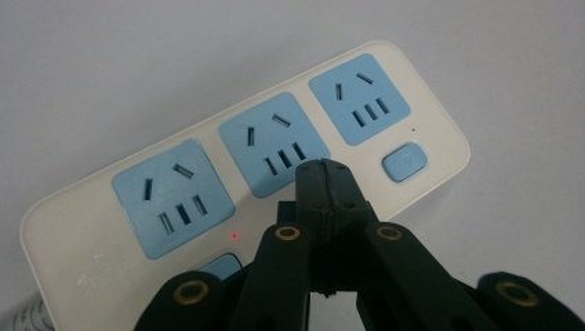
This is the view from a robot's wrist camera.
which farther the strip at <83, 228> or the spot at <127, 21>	The spot at <127, 21>
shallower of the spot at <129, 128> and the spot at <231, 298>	The spot at <231, 298>
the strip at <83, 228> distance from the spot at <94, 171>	5 cm
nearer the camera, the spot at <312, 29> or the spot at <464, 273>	The spot at <464, 273>
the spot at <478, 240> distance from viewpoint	15 cm
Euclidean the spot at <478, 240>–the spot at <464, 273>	2 cm
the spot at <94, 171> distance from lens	14 cm
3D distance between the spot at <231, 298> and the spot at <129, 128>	12 cm
